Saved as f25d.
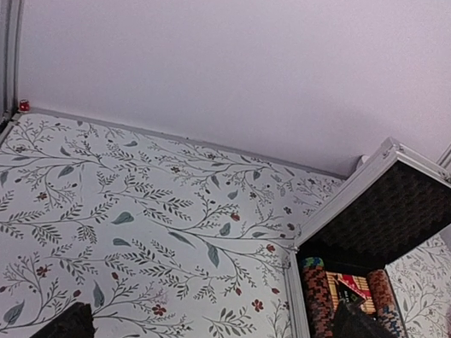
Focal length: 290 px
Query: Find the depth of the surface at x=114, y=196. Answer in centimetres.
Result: It's roughly 39.1 cm from the lens.
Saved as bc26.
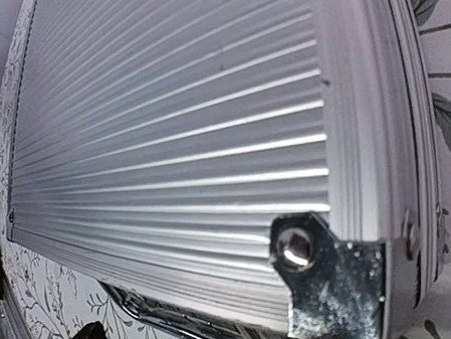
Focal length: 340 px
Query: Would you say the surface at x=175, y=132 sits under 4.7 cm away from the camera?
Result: No.
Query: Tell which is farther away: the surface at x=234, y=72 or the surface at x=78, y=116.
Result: Looks like the surface at x=78, y=116.
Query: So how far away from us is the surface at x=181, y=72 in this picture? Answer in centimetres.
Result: Maybe 7.1 cm.
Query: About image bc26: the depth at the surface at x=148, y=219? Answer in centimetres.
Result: I'd say 7.5 cm.
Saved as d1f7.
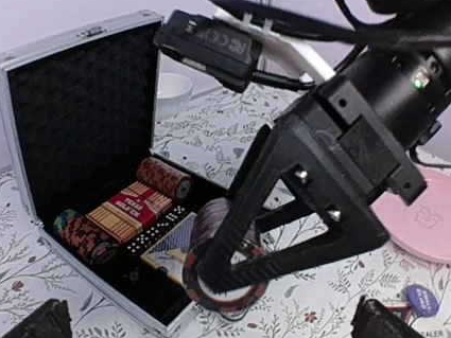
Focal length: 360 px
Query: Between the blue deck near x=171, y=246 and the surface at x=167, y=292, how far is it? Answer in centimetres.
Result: ~5.8 cm
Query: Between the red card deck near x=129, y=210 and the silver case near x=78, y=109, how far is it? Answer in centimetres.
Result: Looks like 13.7 cm.
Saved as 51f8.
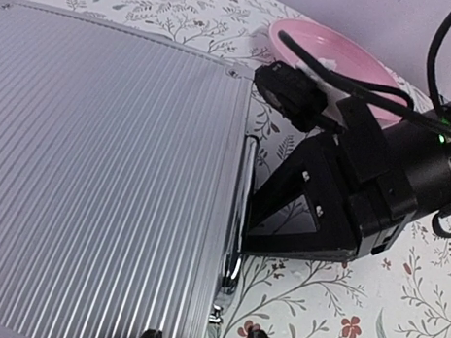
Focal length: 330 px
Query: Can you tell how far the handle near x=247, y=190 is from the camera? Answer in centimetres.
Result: Its depth is about 15.1 cm.
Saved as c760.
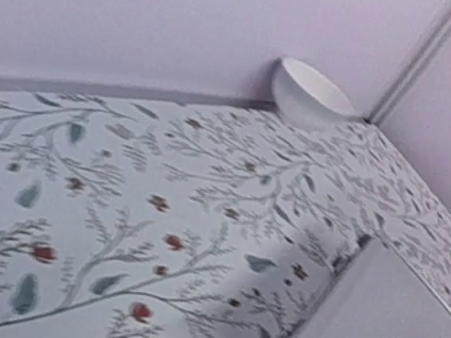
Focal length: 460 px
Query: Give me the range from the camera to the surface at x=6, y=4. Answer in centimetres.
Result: 34.5 cm or so.
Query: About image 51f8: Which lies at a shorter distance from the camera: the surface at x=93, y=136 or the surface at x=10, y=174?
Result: The surface at x=10, y=174 sits closer.
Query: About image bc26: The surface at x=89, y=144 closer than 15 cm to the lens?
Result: Yes.
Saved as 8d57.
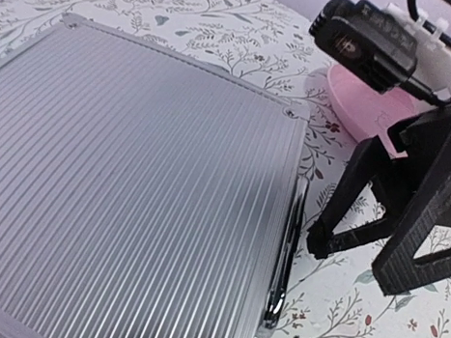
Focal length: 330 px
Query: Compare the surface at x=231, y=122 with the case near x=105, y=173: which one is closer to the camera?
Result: Looks like the case near x=105, y=173.
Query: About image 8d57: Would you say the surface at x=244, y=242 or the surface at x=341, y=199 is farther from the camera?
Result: Looks like the surface at x=341, y=199.
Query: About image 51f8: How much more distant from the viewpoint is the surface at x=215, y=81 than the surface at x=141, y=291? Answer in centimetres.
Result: 9.2 cm.
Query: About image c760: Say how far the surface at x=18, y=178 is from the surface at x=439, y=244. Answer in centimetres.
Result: approx 58.8 cm
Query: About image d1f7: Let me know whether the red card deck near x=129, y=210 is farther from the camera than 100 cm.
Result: No.
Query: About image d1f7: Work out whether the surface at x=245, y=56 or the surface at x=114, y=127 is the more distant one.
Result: I think the surface at x=114, y=127.
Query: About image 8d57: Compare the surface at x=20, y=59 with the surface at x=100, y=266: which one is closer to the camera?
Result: The surface at x=100, y=266 is closer.
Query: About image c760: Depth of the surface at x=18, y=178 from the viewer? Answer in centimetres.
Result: That's 30.6 cm.
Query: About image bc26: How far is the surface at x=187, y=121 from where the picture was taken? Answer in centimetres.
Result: Somewhere near 6.9 cm.
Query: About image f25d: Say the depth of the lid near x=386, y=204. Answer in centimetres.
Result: That's 32.6 cm.
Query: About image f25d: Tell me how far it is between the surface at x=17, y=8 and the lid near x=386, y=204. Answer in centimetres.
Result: Somewhere around 62.6 cm.
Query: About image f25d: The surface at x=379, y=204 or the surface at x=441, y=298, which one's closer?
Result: The closer one is the surface at x=379, y=204.
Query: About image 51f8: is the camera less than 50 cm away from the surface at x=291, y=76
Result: Yes.
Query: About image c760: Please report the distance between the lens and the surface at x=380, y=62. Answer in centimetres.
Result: 78.4 cm.
